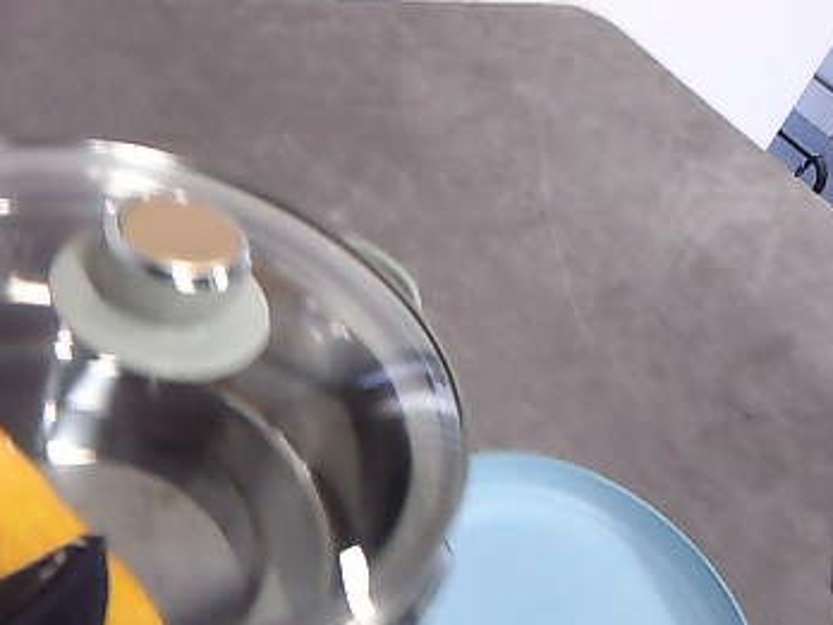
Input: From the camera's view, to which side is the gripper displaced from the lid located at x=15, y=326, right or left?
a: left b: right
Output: b
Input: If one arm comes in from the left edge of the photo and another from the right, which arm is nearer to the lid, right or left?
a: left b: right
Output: a
